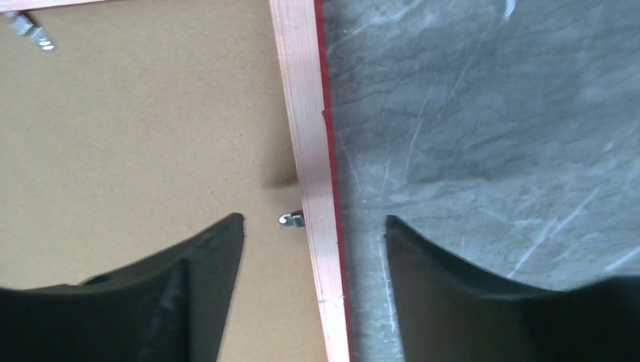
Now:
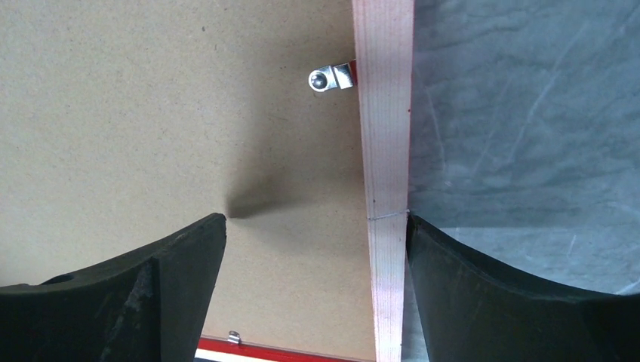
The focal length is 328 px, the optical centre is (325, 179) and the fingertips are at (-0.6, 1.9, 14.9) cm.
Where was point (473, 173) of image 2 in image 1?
[381, 192]
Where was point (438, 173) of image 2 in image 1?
[356, 194]
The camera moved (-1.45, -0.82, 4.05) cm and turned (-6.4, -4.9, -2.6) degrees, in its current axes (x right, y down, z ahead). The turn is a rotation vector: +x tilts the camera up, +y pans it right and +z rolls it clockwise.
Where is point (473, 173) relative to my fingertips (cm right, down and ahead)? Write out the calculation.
Match in image 1: (381, 192)
Lens distortion: small
With the camera's turn undone = (381, 192) rotated by (6.4, 4.9, 2.6) degrees = (411, 158)
Shift in x = 411 - 473 = -62 px
Pixels from centre = 411 - 325 = 86 px
Depth = (focal length × move right - pixels from centre × move ahead) / shift = (328 × (-1.45) - 86 × 4.05) / (-62) = (-475.6 - 348.3) / (-62) = -823.9 / (-62) = 13.3 cm
Right of the camera = (x - centre x) × depth / focal length = (473 - 325) × 13.3 / 328 = 6.0 cm
Down from the camera = (y - centre y) × depth / focal length = (173 - 179) × 13.3 / 328 = -0.2 cm
Offset = (right, down, depth) - fingertips = (6.0, -0.2, 13.3) - (-0.6, 1.9, 14.9) = (6.6, -2.1, -1.6) cm
Is that point where the fingertips would close? no
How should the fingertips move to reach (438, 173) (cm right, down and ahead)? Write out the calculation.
Match in image 1: (356, 194)
Lens distortion: small
With the camera's turn undone = (356, 194) rotated by (6.4, 4.9, 2.6) degrees = (385, 159)
Shift in x = 385 - 438 = -53 px
Pixels from centre = 385 - 325 = 60 px
Depth = (focal length × move right - pixels from centre × move ahead) / shift = (328 × (-1.45) - 60 × 4.05) / (-53) = (-475.6 - 243) / (-53) = -718.6 / (-53) = 13.6 cm
Right of the camera = (x - centre x) × depth / focal length = (438 - 325) × 13.6 / 328 = 4.7 cm
Down from the camera = (y - centre y) × depth / focal length = (173 - 179) × 13.6 / 328 = -0.2 cm
Offset = (right, down, depth) - fingertips = (4.7, -0.2, 13.6) - (-0.6, 1.9, 14.9) = (5.3, -2.1, -1.3) cm
Is that point where the fingertips would close? no
